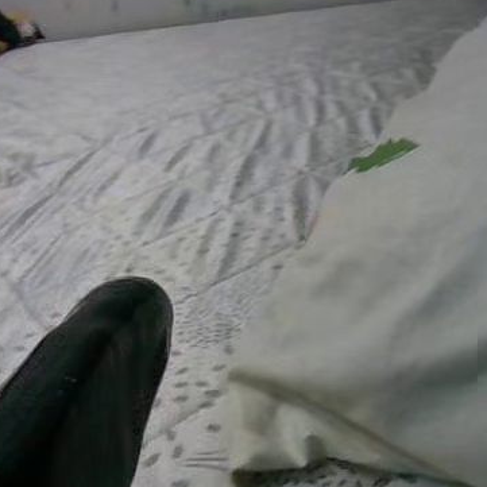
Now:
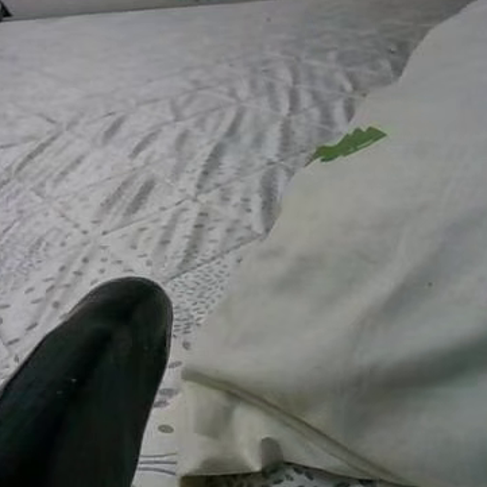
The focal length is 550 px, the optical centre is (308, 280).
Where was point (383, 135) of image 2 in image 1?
[416, 146]
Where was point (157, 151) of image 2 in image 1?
[190, 164]
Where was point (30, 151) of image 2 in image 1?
[70, 168]
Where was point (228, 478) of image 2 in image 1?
[275, 473]
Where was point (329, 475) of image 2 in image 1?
[371, 470]
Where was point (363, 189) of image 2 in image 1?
[398, 197]
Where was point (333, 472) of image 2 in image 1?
[375, 467]
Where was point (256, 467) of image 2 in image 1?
[302, 463]
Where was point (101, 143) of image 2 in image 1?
[137, 158]
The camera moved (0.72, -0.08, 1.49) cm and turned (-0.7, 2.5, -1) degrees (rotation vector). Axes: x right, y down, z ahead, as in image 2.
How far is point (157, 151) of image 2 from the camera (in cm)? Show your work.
Match in image 1: (190, 164)
Lens distortion: small
Corrected for the turn = (190, 164) rotated by (0.7, -2.5, 1) degrees = (166, 153)
Parallax in x = 166 − 157 = 9 px, too small to triangulate
Depth ≈ 60.9 cm
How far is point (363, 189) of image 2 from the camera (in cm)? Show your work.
Match in image 1: (398, 197)
Lens distortion: small
Corrected for the turn = (398, 197) rotated by (0.7, -2.5, 1) degrees = (375, 192)
Parallax in x = 375 − 363 = 12 px
Pixels from centre = 375 − 308 = 67 px
Depth = (focal length × move right − pixels from centre × move ahead) / parallax = (550 × 0.72 − 67 × 1.49) / 12 = (396 − 99.83) / 12 = 296.17 / 12 = 24.7 cm
